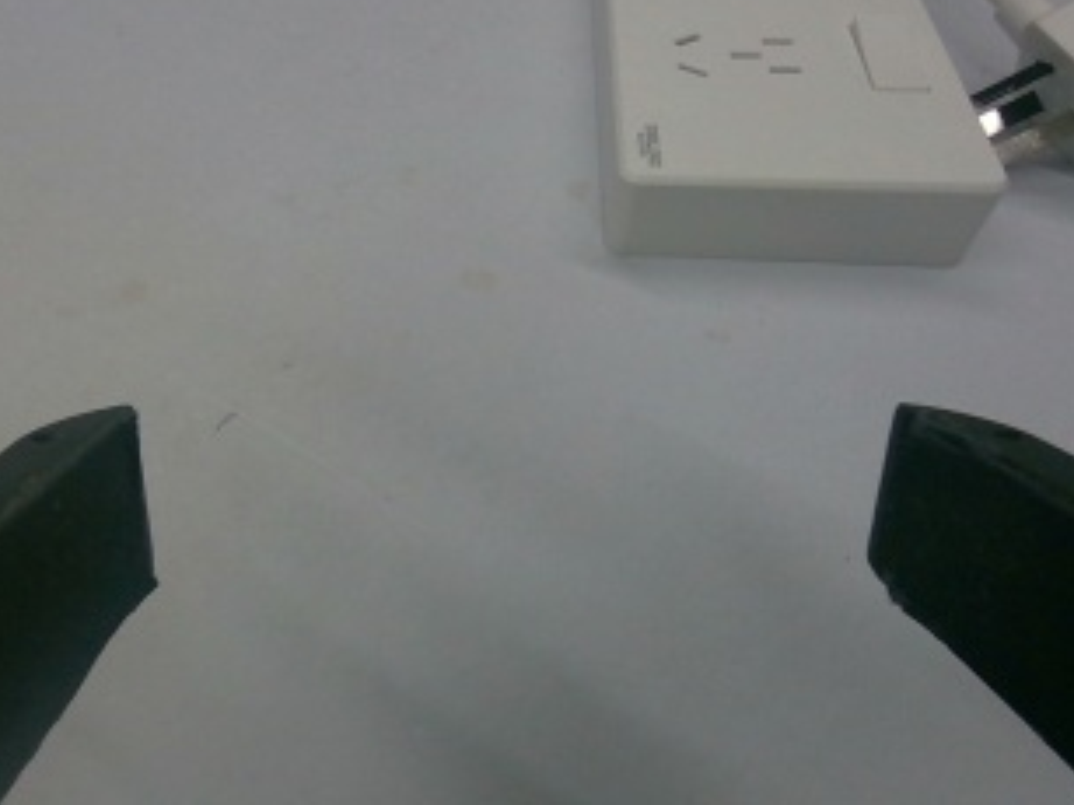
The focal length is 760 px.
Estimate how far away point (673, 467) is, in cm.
16.0
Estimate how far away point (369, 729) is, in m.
0.13
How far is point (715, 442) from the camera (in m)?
0.16
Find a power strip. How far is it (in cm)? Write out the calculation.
Position in the image: (795, 145)
Edges: (603, 115), (974, 115)
Span in pixels = 974 − 603 = 371 px
Physical span ≈ 8.7 cm
Distance from the camera = focal length × physical span ÷ span in pixels = 760 × 8.7 ÷ 371 = 17.8 cm
